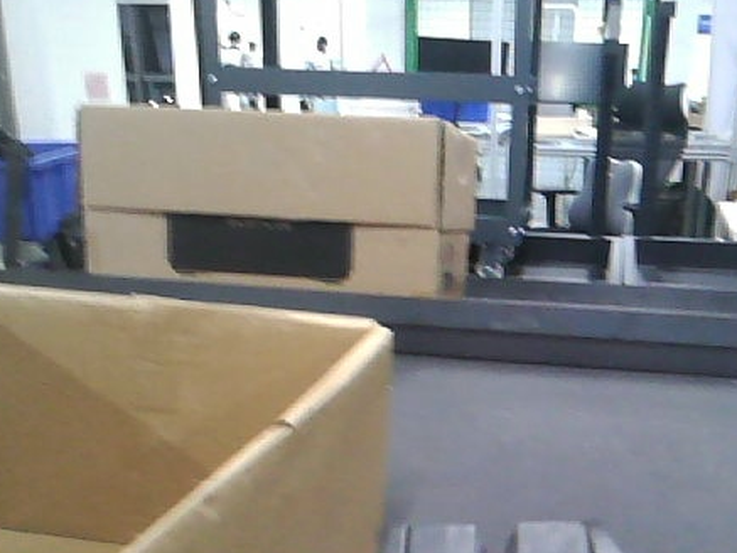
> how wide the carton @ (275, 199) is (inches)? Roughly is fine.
8
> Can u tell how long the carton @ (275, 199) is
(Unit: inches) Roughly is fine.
20
